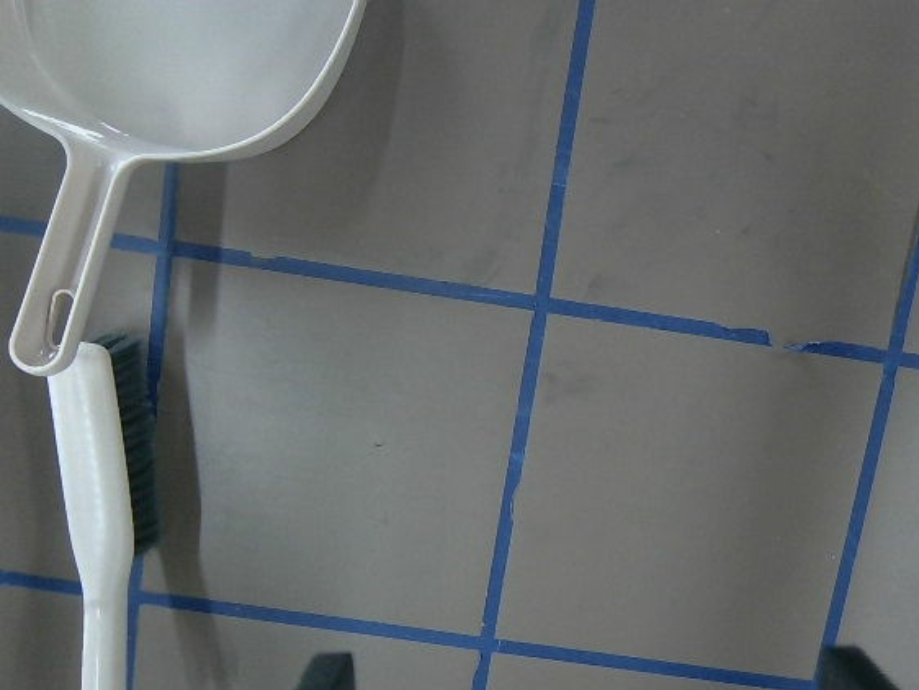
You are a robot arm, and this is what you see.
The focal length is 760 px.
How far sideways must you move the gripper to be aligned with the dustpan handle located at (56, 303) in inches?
left: 10.4
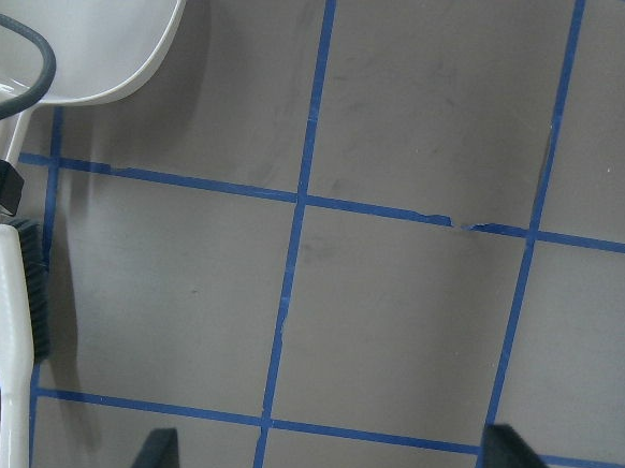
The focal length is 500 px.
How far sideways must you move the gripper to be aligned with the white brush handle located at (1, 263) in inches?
left: 10.6
